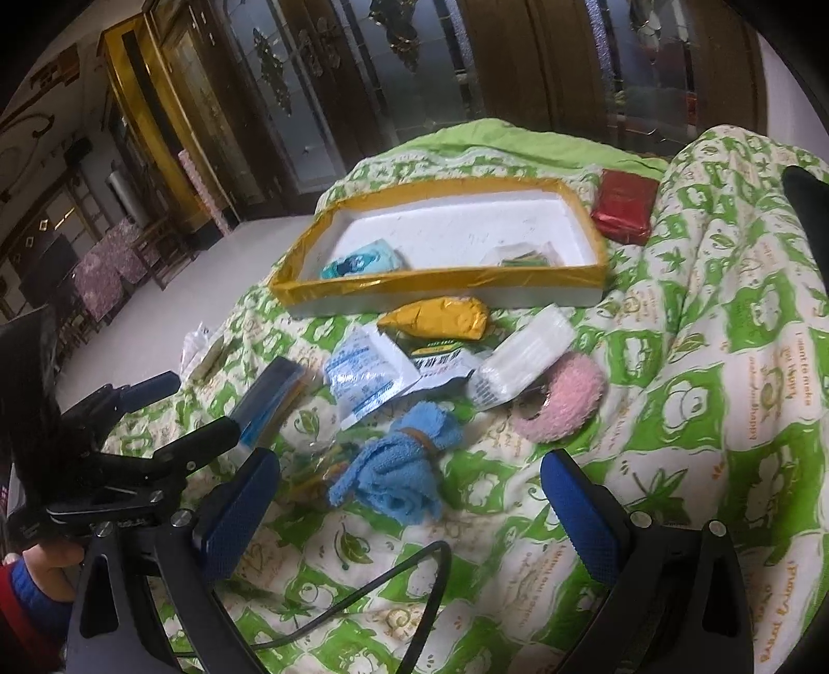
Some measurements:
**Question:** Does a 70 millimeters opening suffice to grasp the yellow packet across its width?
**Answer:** yes

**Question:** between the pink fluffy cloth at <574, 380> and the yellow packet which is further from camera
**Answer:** the yellow packet

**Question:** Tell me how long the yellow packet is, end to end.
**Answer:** about 67 millimeters

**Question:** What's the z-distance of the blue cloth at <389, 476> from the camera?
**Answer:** about 152 millimeters

